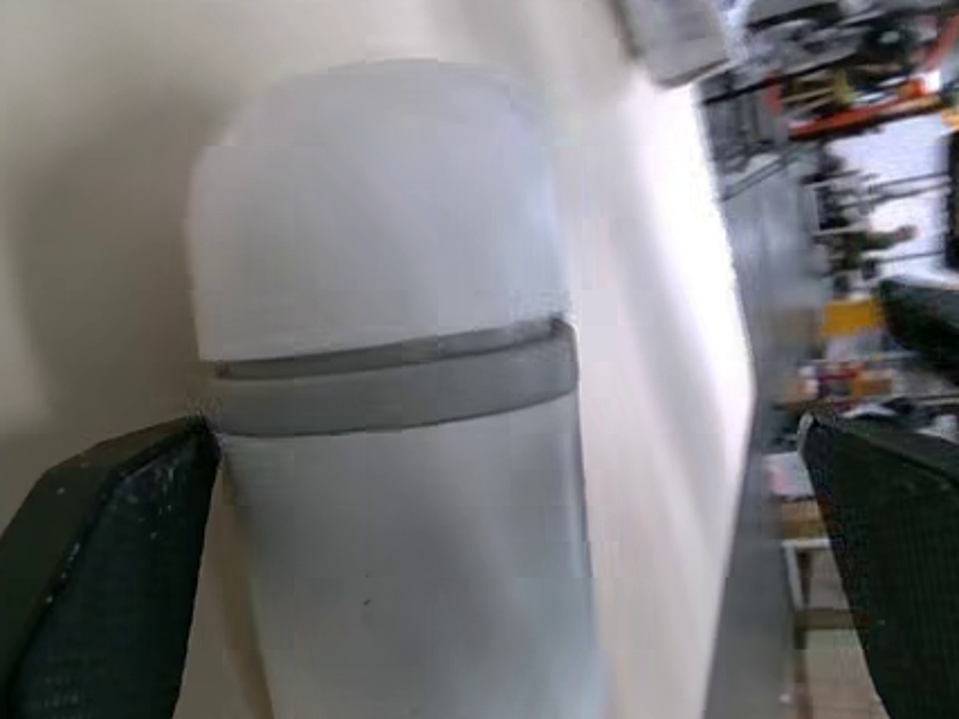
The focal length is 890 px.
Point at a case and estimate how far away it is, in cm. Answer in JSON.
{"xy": [396, 513], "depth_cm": 8.8}
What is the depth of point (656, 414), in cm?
35.0
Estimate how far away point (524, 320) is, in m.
0.09
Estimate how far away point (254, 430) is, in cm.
9.1
